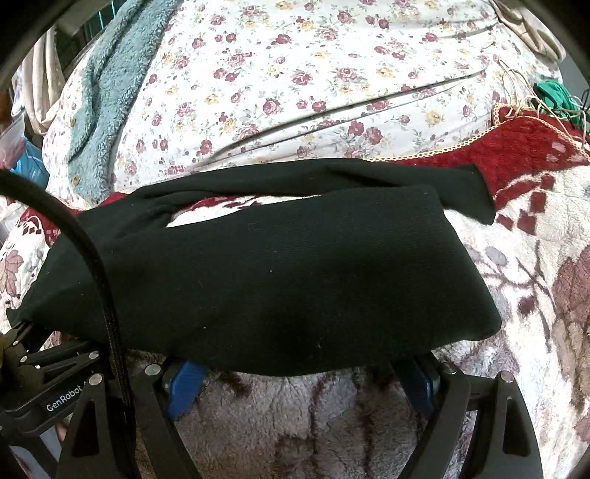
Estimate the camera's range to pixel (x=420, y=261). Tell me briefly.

The camera sees pixel (x=420, y=261) at a depth of 3.7 inches.

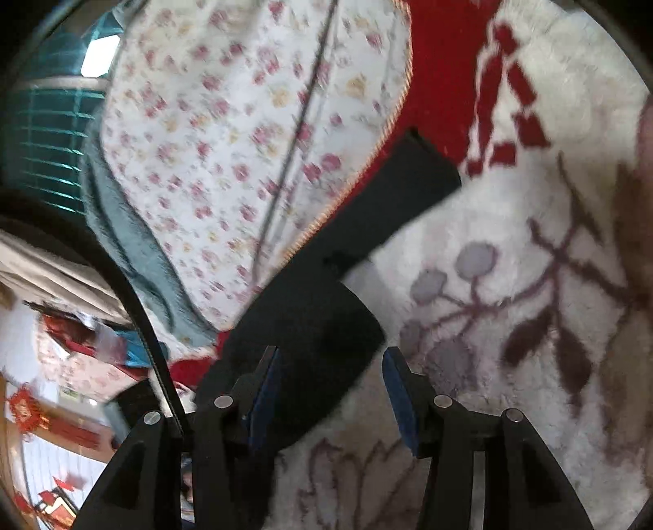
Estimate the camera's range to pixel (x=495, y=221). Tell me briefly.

The camera sees pixel (x=495, y=221) at a depth of 4.5 inches.

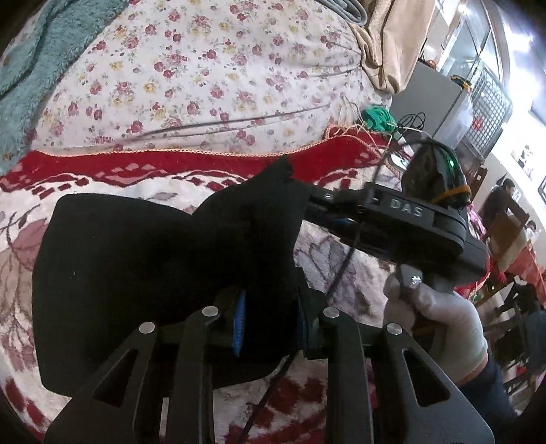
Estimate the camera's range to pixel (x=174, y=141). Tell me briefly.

The camera sees pixel (x=174, y=141) at a depth of 14.4 inches.

